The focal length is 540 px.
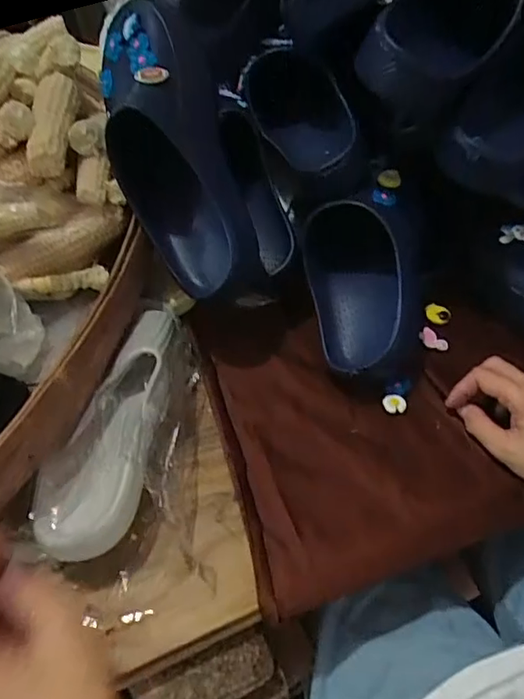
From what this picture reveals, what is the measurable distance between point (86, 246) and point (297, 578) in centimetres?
37.4

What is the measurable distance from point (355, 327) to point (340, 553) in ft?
0.740

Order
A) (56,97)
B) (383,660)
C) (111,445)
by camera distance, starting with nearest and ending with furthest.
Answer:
(111,445)
(383,660)
(56,97)

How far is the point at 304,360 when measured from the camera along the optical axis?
1.839 ft

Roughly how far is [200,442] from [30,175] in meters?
0.304

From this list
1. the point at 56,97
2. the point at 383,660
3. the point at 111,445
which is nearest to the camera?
the point at 111,445

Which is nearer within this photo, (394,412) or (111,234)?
(394,412)

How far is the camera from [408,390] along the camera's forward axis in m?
0.516

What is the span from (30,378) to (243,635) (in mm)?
288

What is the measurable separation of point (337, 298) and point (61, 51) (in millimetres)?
383

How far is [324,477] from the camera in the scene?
0.473 m

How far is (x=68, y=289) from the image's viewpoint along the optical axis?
1.788ft

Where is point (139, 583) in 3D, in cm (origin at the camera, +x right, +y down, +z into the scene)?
(-9.3, 17.8, 41.1)

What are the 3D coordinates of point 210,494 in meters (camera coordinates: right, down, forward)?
(-0.044, 0.124, 0.464)

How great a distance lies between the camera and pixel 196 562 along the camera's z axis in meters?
0.423

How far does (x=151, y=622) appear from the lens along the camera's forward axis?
389 mm

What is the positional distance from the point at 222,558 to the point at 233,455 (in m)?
0.093

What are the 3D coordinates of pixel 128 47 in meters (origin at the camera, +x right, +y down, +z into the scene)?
(-0.130, -0.294, 0.527)

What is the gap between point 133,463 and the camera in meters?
0.406

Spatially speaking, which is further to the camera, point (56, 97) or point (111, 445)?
point (56, 97)

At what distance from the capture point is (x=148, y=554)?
0.419 metres

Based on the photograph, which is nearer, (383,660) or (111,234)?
(383,660)

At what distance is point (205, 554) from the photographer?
42.7 centimetres
